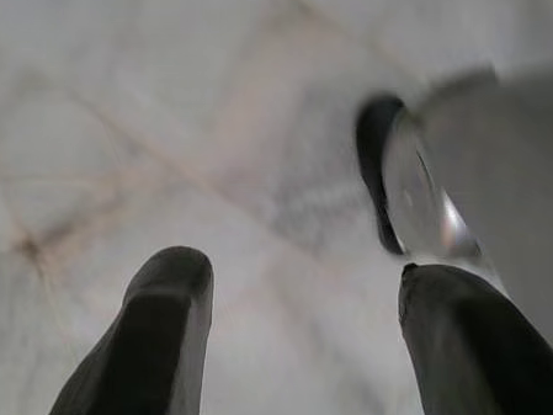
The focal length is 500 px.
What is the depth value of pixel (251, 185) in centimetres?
The depth of pixel (251, 185) is 63.9cm.
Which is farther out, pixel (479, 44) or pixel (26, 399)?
Given pixel (479, 44) and pixel (26, 399), the farther one from the lens is pixel (26, 399).
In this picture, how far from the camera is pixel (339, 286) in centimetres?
The distance between the lens and pixel (339, 286) is 65.0cm.
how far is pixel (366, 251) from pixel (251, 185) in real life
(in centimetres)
The segment joining pixel (251, 185) and pixel (366, 251) has a length of 16.8cm.
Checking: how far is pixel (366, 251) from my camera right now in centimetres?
Seen from the camera, pixel (366, 251) lies at a depth of 63.8cm.
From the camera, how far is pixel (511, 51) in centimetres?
In camera coordinates, pixel (511, 51) has a depth of 58.0cm.
